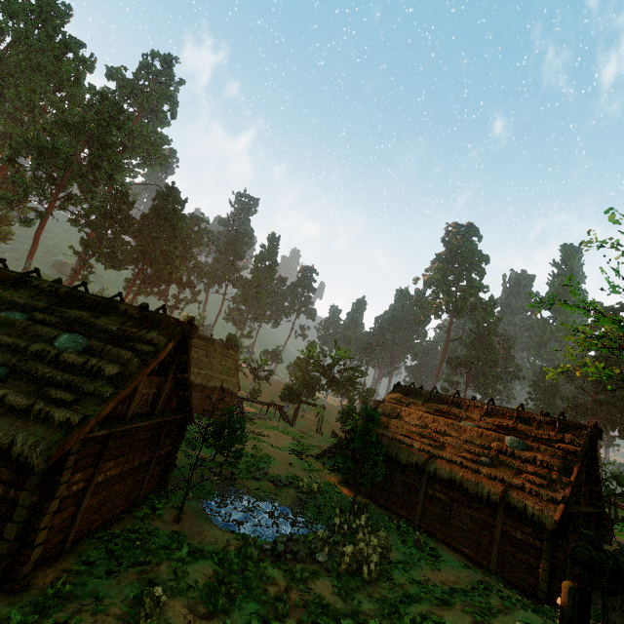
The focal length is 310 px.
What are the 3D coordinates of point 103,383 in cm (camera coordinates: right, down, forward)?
(-649, 223, 973)

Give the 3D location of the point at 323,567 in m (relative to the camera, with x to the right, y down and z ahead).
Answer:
(0.46, 10.40, 12.68)

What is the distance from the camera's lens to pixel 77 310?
12.4 m

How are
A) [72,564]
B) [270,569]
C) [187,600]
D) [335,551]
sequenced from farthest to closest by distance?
1. [335,551]
2. [270,569]
3. [72,564]
4. [187,600]

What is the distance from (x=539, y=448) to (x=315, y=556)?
12.5m

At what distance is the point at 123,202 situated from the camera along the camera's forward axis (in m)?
48.6

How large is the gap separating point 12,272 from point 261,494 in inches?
674

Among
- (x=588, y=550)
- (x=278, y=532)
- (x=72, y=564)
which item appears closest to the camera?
(x=588, y=550)

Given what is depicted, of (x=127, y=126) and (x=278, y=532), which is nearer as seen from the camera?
(x=278, y=532)

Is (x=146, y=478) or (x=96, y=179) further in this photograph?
(x=96, y=179)

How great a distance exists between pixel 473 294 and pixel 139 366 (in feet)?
237

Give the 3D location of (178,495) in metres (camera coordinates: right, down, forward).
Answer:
(-6.46, 8.92, 15.14)

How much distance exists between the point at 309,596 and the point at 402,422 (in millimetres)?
12767

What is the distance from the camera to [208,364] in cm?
3272

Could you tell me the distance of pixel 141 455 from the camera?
12562 millimetres

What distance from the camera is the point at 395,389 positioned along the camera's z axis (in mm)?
25672

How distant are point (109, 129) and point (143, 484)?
171 ft

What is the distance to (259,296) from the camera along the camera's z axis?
7244 centimetres

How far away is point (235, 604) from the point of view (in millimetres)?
9055

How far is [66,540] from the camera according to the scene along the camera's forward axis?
9359 mm

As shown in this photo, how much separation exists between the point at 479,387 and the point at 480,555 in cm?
6184

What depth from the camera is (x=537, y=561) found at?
13320 millimetres
